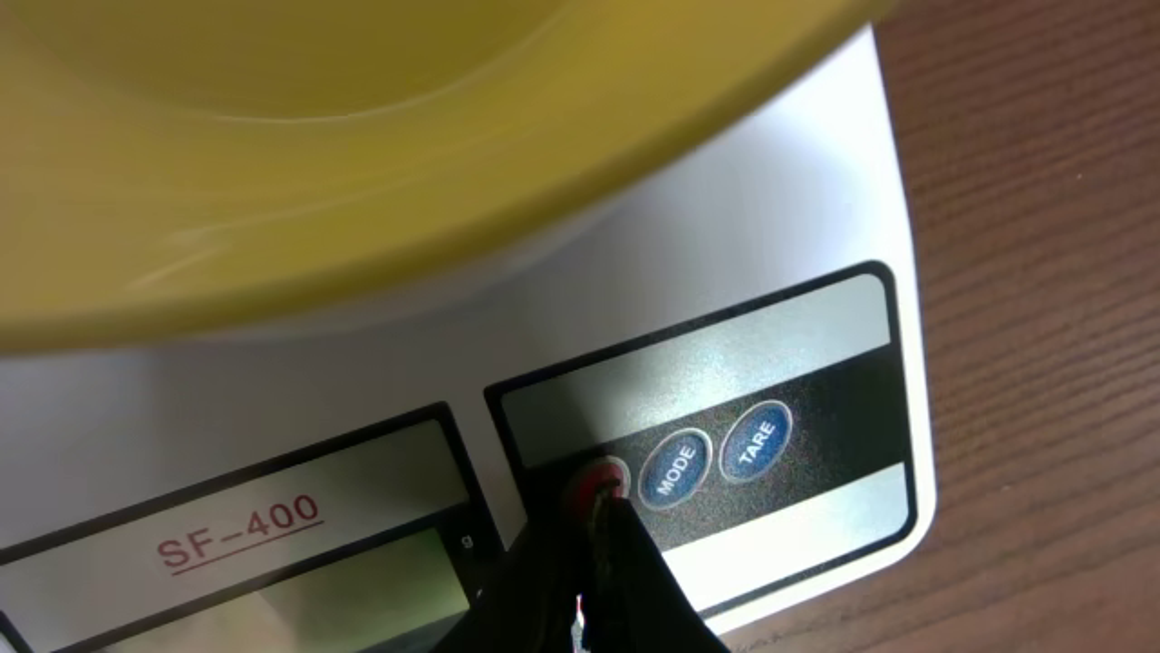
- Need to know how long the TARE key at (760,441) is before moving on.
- Approximately 1.6 cm
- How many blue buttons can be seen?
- Two
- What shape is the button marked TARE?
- Oval
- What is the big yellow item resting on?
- The white scale
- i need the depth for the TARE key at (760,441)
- Approximately 9.8 cm
